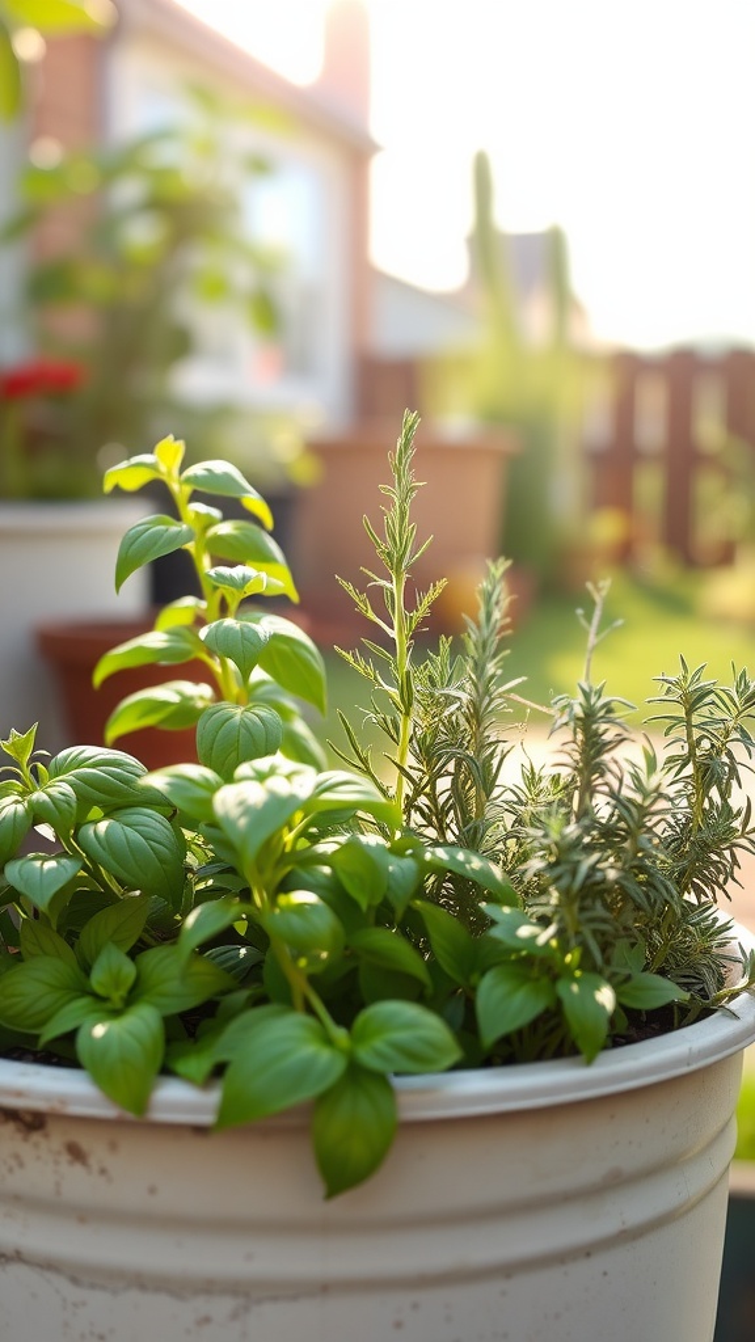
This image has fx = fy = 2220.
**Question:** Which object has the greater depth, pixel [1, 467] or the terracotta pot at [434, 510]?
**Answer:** The terracotta pot at [434, 510]

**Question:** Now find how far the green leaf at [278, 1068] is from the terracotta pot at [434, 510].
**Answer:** 7.6 ft

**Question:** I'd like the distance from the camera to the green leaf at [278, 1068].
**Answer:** 3.8 ft

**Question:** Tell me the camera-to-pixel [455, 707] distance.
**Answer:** 4.1 ft

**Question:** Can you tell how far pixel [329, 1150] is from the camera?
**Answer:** 3.8 ft

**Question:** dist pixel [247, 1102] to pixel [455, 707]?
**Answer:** 0.8 ft

